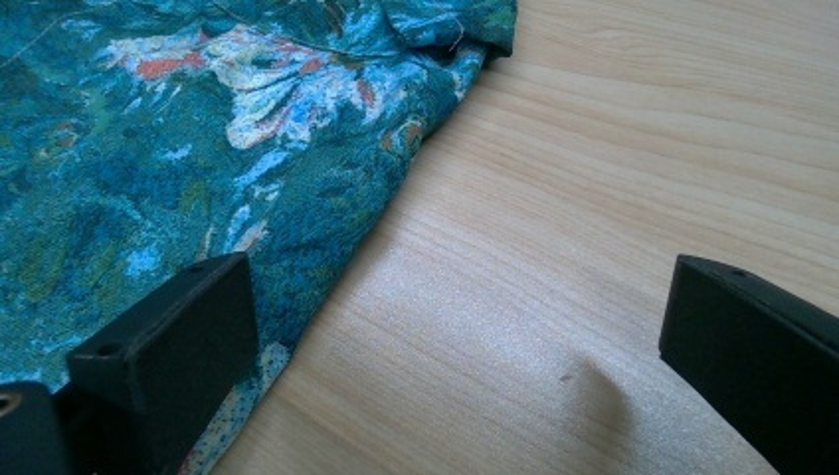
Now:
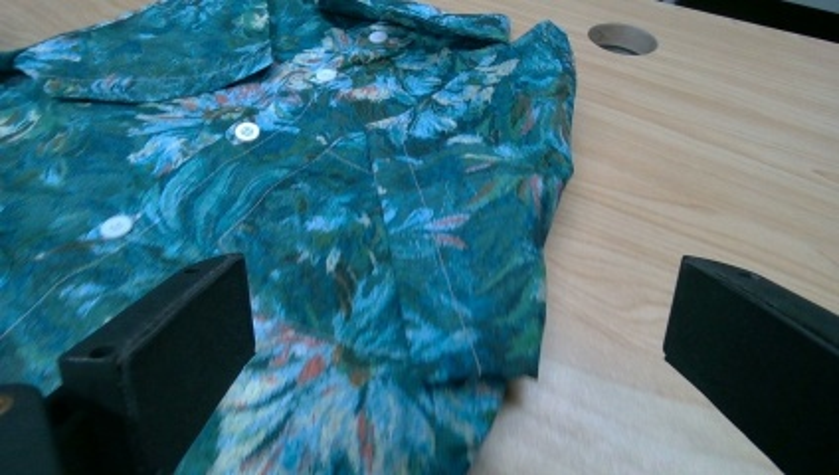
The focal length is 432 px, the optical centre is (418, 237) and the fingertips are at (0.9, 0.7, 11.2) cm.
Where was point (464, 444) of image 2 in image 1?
[451, 81]
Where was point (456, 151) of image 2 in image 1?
out of view
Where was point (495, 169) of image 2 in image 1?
out of view
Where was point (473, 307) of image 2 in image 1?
[454, 2]
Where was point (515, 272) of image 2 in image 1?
out of view
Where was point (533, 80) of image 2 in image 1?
out of view
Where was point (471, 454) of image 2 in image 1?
[458, 92]
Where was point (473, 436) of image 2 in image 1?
[460, 75]
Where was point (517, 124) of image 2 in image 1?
out of view
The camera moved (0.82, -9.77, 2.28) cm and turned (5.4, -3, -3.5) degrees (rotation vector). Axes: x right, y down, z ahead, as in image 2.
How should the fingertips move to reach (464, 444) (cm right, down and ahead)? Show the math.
Match in image 1: (451, 81)
Lens distortion: small
With the camera's turn undone = (451, 81) rotated by (-5.4, 3, 3.5) degrees = (481, 128)
Parallax in y = 128 − 444 = -316 px
Pixels from centre = 128 − 237 = -109 px
Depth = (focal length × move down − pixels from centre × move ahead) ÷ parallax = (432 × (-9.77) − (-109) × 2.28) ÷ (-316) = (-4220.64 − (-248.52)) ÷ (-316) = -3972.12 ÷ (-316) = 12.6 cm
Right of the camera = (x − centre x) × depth ÷ focal length = (464 − 418) × 12.6 ÷ 432 = 1.3 cm
Down from the camera = (y − centre y) × depth ÷ focal length = (444 − 237) × 12.6 ÷ 432 = 6.0 cm
From the fingertips = (right, down, depth) − fingertips = (1.3, 6.0, 12.6) − (0.9, 0.7, 11.2) = (0.4, 5.3, 1.4) cm
Between the fingers? no
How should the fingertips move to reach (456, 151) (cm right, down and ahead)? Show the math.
Match in image 1: out of view, so can't triangulate
Depth by eye ≈ 21.2 cm
Right of the camera = (x − centre x) × depth ÷ focal length = (456 − 418) × 21.2 ÷ 432 = 1.9 cm
Down from the camera = (y − centre y) × depth ÷ focal length = (151 − 237) × 21.2 ÷ 432 = -4.2 cm
From the fingertips = (right, down, depth) − fingertips = (1.9, -4.2, 21.2) − (0.9, 0.7, 11.2) = (1.0, -4.9, 10.0) cm
Between the fingers? no
